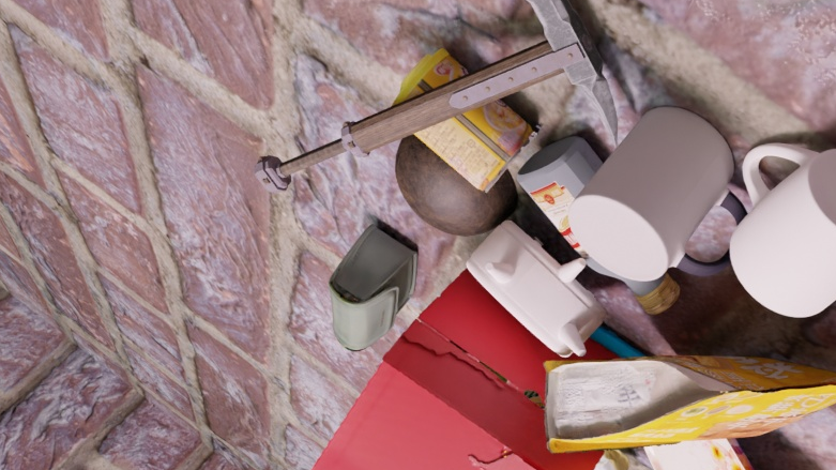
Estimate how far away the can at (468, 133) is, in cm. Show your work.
Opposite edges: (405, 76), (507, 167)
Actual size ≈ 10.9 cm
Size in the image = sqrt((507 - 405)^2 + (167 - 76)^2) = 137 px
Focal length ≈ 980 px
Depth = focal length * actual size / size in the image = 980 * 10.9 / 137 = 78.0 cm
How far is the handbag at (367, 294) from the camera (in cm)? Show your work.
Opposite edges: (405, 243), (337, 339)
Actual size ≈ 13.2 cm
Size in the image = sqrt((405 - 337)^2 + (339 - 243)^2) = 118 px
Depth = focal length * actual size / size in the image = 980 * 13.2 / 118 = 109.6 cm
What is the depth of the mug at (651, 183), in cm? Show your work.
Opposite edges: (709, 122), (599, 265)
Actual size ≈ 12.5 cm
Size in the image = sqrt((709 - 599)^2 + (265 - 122)^2) = 180 px
Depth = focal length * actual size / size in the image = 980 * 12.5 / 180 = 68.1 cm
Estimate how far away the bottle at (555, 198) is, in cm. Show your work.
Opposite edges: (540, 148), (672, 305)
Actual size ≈ 16.6 cm
Size in the image = sqrt((672 - 540)^2 + (305 - 148)^2) = 205 px
Depth = focal length * actual size / size in the image = 980 * 16.6 / 205 = 79.4 cm
